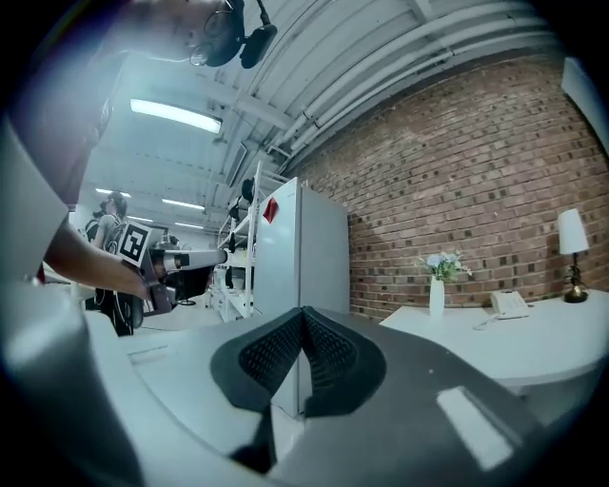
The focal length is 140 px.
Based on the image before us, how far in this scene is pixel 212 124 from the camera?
1.194 m

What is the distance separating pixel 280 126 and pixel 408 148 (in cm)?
149.1

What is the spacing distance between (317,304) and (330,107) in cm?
200.1

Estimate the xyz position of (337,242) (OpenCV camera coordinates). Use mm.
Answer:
(236, 12, 1006)

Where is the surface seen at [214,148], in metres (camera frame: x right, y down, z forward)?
(-1.523, -1.558, 1.975)

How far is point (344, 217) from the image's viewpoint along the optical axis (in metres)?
1.125

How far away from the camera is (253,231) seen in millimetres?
1159

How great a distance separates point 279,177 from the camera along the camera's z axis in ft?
4.651

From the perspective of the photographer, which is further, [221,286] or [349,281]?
[221,286]

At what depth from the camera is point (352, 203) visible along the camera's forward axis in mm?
1195

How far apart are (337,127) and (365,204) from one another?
1087 millimetres

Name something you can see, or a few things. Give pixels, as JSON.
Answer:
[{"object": "telephone", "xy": [508, 302]}, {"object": "brick wall", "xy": [458, 181]}, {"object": "lamp", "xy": [571, 238]}]

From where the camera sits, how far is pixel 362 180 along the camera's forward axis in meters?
1.136

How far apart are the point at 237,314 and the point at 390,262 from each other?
1.899 meters

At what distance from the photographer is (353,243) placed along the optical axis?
1.142 metres

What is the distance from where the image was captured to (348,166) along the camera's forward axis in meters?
1.263

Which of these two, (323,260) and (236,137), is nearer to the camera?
(323,260)

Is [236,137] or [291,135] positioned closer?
[291,135]
